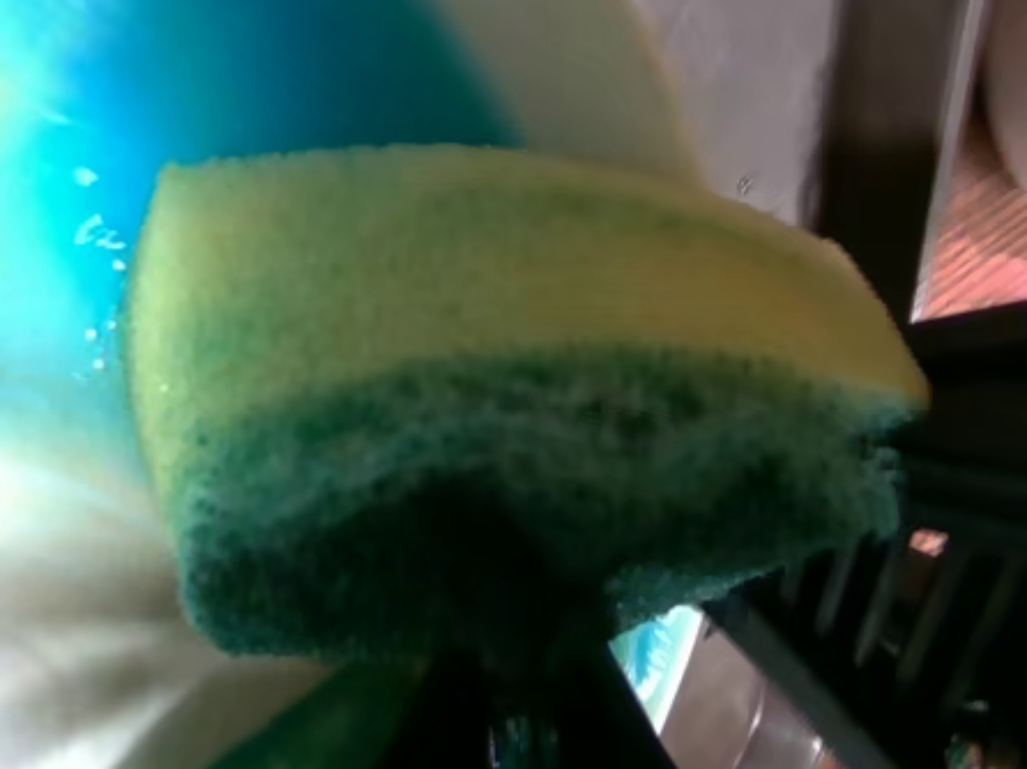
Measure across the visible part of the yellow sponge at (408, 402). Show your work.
True size ~ 7.2 cm
Edges: (128, 398), (923, 410)
Size in the image = sqrt((923 - 128)**2 + (410 - 398)**2) = 795 px
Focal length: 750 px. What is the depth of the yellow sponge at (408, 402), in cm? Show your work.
Distance = focal length * true size / size in the image = 750 * 7.2 / 795 = 6.8 cm
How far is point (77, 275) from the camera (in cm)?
6.2
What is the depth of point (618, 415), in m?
0.066
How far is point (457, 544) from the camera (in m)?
0.072
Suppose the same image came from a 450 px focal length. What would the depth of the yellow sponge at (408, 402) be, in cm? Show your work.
Distance = focal length * true size / size in the image = 450 * 7.2 / 795 = 4.1 cm
